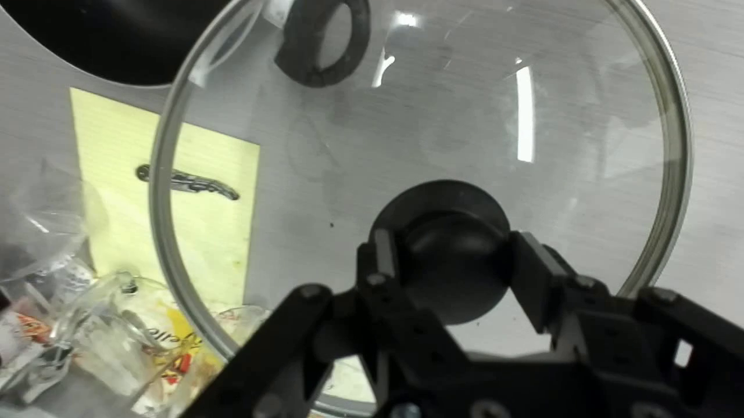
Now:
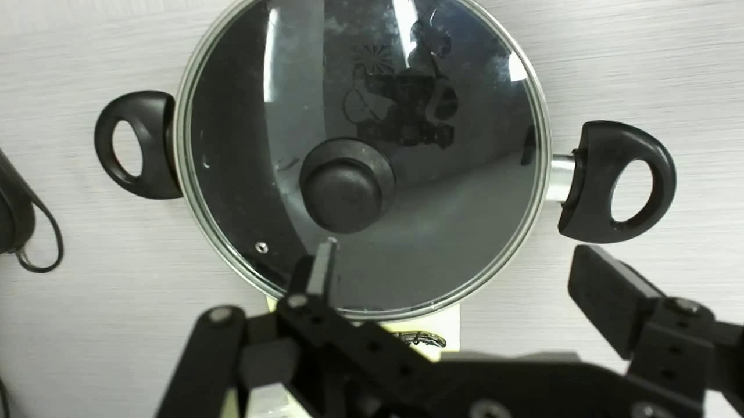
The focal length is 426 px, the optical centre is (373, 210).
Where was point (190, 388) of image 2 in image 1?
on the gripper
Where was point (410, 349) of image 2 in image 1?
on the gripper
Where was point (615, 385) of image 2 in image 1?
on the gripper
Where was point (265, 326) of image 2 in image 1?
on the gripper
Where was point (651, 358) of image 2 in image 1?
on the gripper
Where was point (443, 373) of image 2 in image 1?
on the gripper
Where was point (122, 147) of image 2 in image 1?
out of view
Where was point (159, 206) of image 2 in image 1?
out of view
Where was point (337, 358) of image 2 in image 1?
on the gripper
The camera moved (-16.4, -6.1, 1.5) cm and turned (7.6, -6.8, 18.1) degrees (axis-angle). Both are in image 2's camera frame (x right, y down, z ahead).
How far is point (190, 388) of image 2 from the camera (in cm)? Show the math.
Match in image 1: it moves with the camera, so can't triangulate
Depth ≈ 8.5 cm
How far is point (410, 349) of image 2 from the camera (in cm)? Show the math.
Match in image 1: it moves with the camera, so can't triangulate
Depth ≈ 9.1 cm
